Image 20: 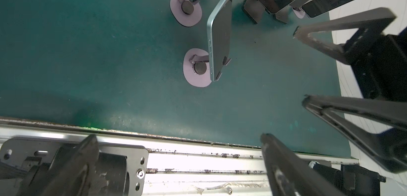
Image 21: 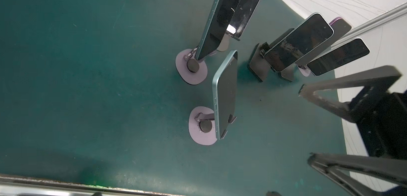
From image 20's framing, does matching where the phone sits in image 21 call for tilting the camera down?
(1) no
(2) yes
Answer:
(1)
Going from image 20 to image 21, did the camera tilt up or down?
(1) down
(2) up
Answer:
(2)
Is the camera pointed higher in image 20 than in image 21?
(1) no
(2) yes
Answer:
(1)
